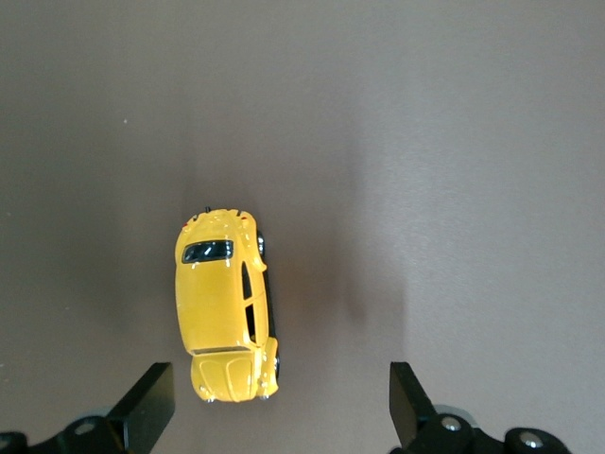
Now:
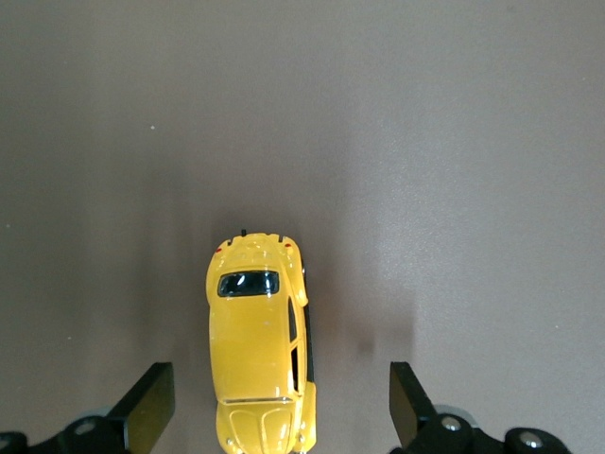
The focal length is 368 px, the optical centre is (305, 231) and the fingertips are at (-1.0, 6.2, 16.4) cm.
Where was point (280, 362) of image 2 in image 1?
[235, 316]
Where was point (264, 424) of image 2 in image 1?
[228, 372]
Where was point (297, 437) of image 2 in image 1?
[258, 382]
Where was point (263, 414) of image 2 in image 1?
[227, 363]
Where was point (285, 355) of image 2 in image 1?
[239, 310]
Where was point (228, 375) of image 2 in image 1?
[194, 330]
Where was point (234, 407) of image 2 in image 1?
[202, 357]
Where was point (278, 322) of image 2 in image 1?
[232, 282]
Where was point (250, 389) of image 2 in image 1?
[212, 340]
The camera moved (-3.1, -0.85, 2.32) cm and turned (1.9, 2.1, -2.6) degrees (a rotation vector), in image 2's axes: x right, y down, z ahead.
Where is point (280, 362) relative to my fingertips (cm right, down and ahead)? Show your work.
Match in image 1: (235, 316)
Lens distortion: small
Without the rotation = (235, 316) rotated by (-1.9, -2.1, 2.6) degrees = (216, 326)
Parallax in x = 216 − 280 = -64 px
Pixels from centre = 216 − 305 = -89 px
Depth = (focal length × move right − pixels from centre × move ahead) ÷ parallax = (368 × (-3.1) − (-89) × 2.32) ÷ (-64) = (-1140.8 − (-206.48)) ÷ (-64) = -934.32 ÷ (-64) = 14.6 cm
Right of the camera = (x − centre x) × depth ÷ focal length = (280 − 305) × 14.6 ÷ 368 = -1.0 cm
Down from the camera = (y − centre y) × depth ÷ focal length = (362 − 231) × 14.6 ÷ 368 = 5.2 cm
From the fingertips = (right, down, depth) − fingertips = (-1.0, 5.2, 14.6) − (-1.0, 6.2, 16.4) = (0.0, -1.0, -1.8) cm
Is that point where the fingertips would close? maybe
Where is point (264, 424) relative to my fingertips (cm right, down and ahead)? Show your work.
Match in image 1: (228, 372)
Lens distortion: small
Without the rotation = (228, 372) rotated by (-1.9, -2.1, 2.6) degrees = (206, 383)
Parallax in x = 206 − 264 = -58 px
Pixels from centre = 206 − 305 = -99 px
Depth = (focal length × move right − pixels from centre × move ahead) ÷ parallax = (368 × (-3.1) − (-99) × 2.32) ÷ (-58) = (-1140.8 − (-229.68)) ÷ (-58) = -911.12 ÷ (-58) = 15.7 cm
Right of the camera = (x − centre x) × depth ÷ focal length = (264 − 305) × 15.7 ÷ 368 = -1.7 cm
Down from the camera = (y − centre y) × depth ÷ focal length = (424 − 231) × 15.7 ÷ 368 = 8.2 cm
From the fingertips = (right, down, depth) − fingertips = (-1.7, 8.2, 15.7) − (-1.0, 6.2, 16.4) = (-0.7, 2.0, -0.7) cm
Is that point where the fingertips would close? no
